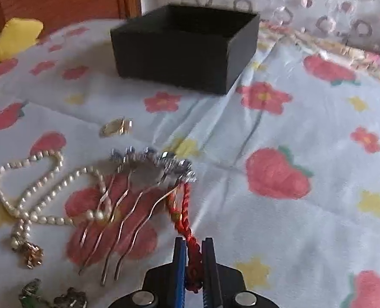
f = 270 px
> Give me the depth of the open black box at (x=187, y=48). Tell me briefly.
I'd say 225 mm.
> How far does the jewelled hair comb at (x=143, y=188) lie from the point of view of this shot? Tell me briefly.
171 mm or so.
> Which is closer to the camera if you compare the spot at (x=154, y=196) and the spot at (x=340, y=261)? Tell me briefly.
The spot at (x=340, y=261), I think.
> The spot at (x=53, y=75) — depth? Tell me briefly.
The spot at (x=53, y=75) sits about 302 mm away.
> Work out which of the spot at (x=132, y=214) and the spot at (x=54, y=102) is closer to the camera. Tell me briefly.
The spot at (x=132, y=214) sits closer.
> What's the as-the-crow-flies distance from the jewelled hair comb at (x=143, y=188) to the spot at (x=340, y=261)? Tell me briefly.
Roughly 133 mm in a straight line.
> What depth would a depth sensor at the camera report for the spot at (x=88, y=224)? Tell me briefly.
That's 151 mm.
